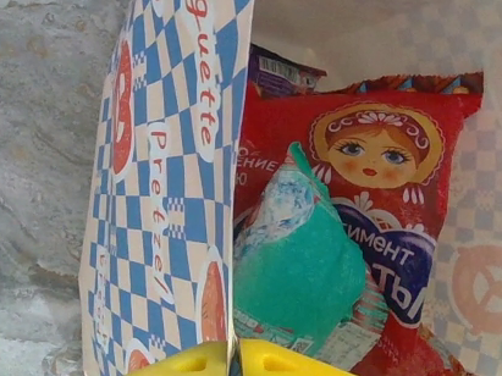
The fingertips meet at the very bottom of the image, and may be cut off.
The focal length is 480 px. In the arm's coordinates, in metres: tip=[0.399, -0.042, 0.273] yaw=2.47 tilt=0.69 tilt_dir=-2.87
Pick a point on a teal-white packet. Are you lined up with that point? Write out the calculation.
Teal-white packet: at (310, 259)
Going straight down, the gripper lands at: (158, 325)
Offset right in the picture ≈ 0.083 m
Offset up in the picture ≈ 0.015 m
Picture right, in the arm's axes = (cos(yaw), sin(yaw)) = (cos(2.47), sin(2.47)) = (-0.783, 0.622)
Picture up, in the arm's axes = (-sin(yaw), cos(yaw)) = (-0.622, -0.783)
Move = offset right × picture right + offset up × picture up = 0.083 × (-0.783, 0.622) + 0.015 × (-0.622, -0.783) = (-0.074, 0.040) m
Target = tip + move = (0.399, -0.042) + (-0.074, 0.040) = (0.325, -0.002) m
Distance to move = √((-0.074)² + 0.040²) = 0.084 m
Lined up (within 0.02 m)? 0.084 ≥ 0.02, so no
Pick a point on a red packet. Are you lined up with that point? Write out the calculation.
Red packet: at (378, 161)
Going straight down, the gripper lands at: (158, 325)
Offset right in the picture ≈ 0.133 m
Offset up in the picture ≈ 0.062 m
Picture right, in the arm's axes = (cos(yaw), sin(yaw)) = (cos(2.47), sin(2.47)) = (-0.783, 0.622)
Picture up, in the arm's axes = (-sin(yaw), cos(yaw)) = (-0.622, -0.783)
Move = offset right × picture right + offset up × picture up = 0.133 × (-0.783, 0.622) + 0.062 × (-0.622, -0.783) = (-0.143, 0.034) m
Target = tip + move = (0.399, -0.042) + (-0.143, 0.034) = (0.256, -0.008) m
Distance to move = √((-0.143)² + 0.034²) = 0.147 m
Lined up (within 0.02 m)? 0.147 ≥ 0.02, so no
